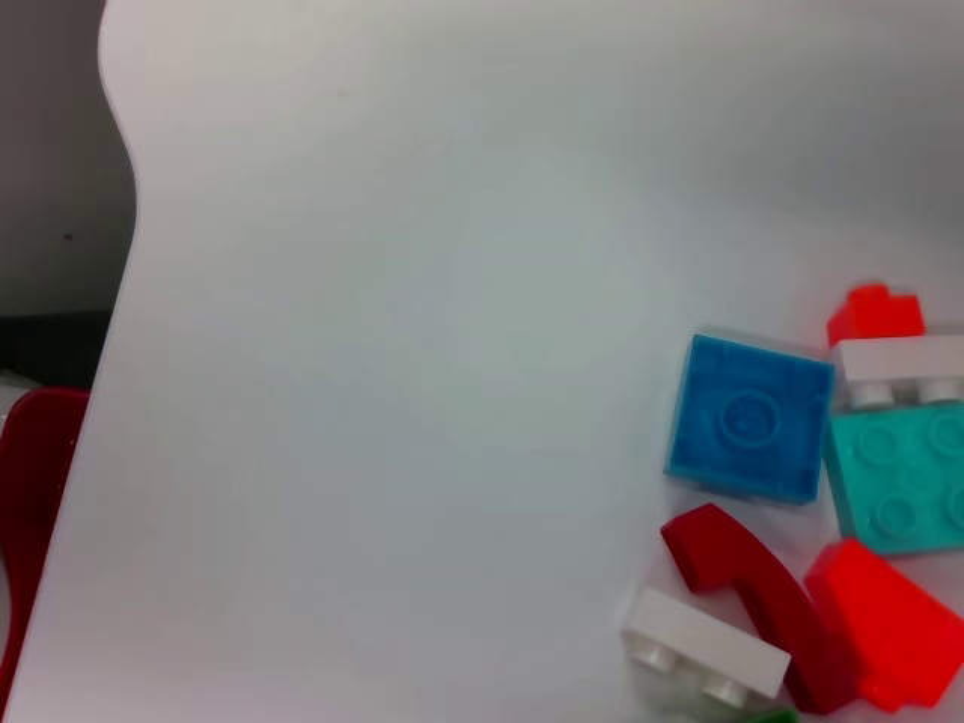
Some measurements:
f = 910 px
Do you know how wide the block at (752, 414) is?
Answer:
about 1.3 inches
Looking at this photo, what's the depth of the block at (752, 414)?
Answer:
about 8.1 inches
